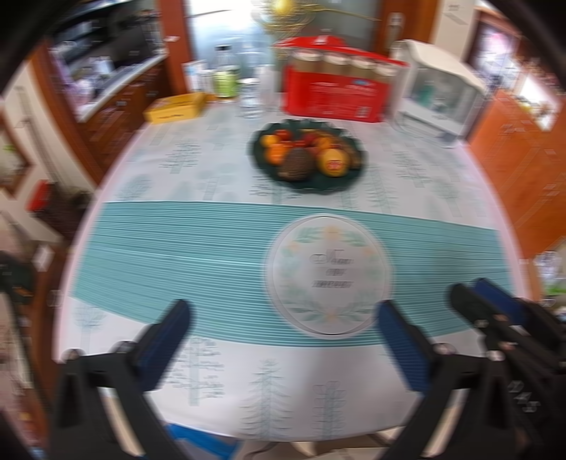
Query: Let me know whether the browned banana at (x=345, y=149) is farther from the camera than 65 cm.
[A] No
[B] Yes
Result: [A] No
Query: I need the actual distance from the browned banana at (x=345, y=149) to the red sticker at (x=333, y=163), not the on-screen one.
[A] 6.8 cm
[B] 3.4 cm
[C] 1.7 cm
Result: [A] 6.8 cm
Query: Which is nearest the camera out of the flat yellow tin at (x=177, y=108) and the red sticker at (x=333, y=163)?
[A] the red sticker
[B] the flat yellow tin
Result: [A] the red sticker
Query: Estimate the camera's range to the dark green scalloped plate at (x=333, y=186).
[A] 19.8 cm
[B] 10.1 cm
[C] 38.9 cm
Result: [C] 38.9 cm
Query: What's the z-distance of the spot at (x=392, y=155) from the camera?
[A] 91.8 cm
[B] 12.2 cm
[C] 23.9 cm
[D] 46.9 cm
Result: [D] 46.9 cm
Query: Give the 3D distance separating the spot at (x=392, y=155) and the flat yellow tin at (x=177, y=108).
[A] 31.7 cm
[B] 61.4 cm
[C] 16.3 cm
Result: [B] 61.4 cm
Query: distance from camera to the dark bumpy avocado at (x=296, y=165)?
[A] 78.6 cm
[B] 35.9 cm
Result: [B] 35.9 cm
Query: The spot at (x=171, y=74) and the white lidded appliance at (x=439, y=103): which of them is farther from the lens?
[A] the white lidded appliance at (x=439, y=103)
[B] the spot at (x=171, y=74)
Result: [B] the spot at (x=171, y=74)
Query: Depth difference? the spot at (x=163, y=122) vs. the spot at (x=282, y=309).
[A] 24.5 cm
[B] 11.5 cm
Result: [A] 24.5 cm
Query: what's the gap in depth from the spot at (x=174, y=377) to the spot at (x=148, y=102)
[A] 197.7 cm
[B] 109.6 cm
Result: [B] 109.6 cm
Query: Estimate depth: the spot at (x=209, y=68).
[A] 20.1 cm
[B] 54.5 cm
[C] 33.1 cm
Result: [B] 54.5 cm
